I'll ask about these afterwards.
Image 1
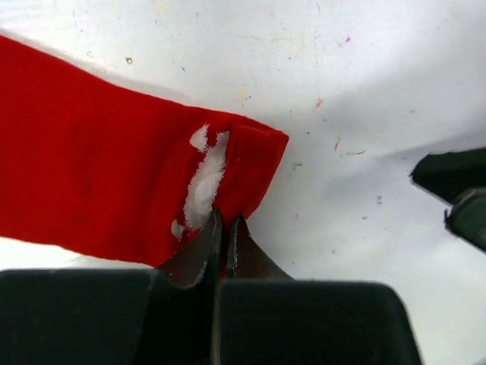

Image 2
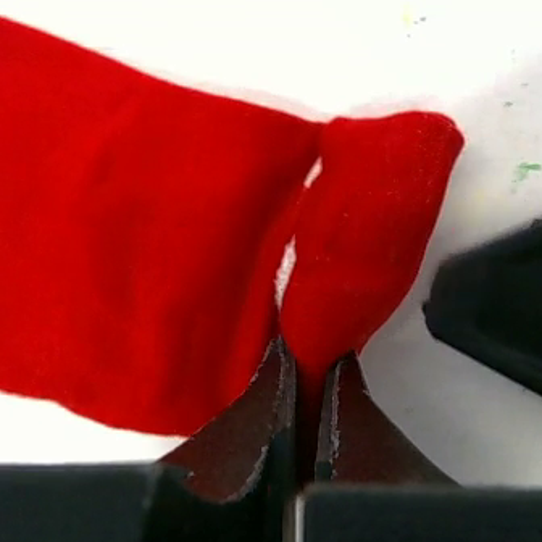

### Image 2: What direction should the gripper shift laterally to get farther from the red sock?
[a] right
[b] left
a

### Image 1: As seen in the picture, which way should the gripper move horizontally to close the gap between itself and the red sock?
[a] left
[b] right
a

